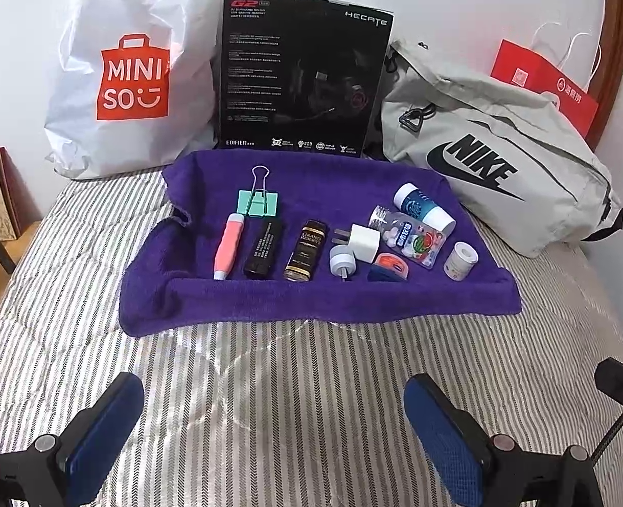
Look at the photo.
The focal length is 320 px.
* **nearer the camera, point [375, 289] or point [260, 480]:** point [260, 480]
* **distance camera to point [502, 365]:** 255 millimetres
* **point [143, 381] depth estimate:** 192 millimetres
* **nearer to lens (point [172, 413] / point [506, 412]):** point [172, 413]
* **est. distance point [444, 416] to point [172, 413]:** 181 millimetres
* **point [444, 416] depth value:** 81 millimetres
